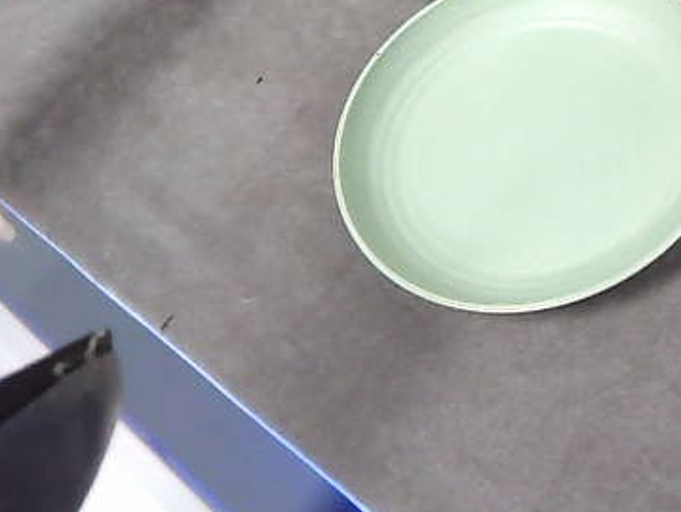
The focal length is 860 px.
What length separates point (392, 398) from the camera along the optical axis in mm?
405

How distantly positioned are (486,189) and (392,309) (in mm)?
76

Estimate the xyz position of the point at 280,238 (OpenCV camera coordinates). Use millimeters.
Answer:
(-32, -10, 473)

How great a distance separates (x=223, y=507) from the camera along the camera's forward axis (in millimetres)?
430

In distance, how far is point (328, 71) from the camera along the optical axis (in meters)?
0.510

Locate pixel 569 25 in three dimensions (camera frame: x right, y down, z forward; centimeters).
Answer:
(12.1, -12.2, 43.9)

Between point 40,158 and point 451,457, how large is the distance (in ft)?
1.155

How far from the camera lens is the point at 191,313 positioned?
478mm

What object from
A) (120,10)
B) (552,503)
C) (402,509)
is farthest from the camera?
(120,10)

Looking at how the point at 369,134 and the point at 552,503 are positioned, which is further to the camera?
the point at 369,134

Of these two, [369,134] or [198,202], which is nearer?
[369,134]

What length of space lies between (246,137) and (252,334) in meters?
0.127

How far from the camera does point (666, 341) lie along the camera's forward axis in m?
0.360

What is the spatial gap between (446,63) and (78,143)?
0.255 metres

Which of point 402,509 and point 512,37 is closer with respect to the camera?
point 402,509

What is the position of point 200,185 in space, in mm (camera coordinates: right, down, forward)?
(-82, -42, 514)

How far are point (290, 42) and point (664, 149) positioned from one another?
249mm

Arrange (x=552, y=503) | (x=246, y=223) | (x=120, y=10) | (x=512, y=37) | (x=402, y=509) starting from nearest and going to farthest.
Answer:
(x=552, y=503) → (x=402, y=509) → (x=512, y=37) → (x=246, y=223) → (x=120, y=10)

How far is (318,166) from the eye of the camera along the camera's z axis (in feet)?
1.585

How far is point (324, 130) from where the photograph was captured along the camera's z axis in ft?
1.615

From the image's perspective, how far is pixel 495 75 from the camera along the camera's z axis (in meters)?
0.449

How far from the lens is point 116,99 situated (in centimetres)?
57.8

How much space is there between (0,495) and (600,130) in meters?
0.357
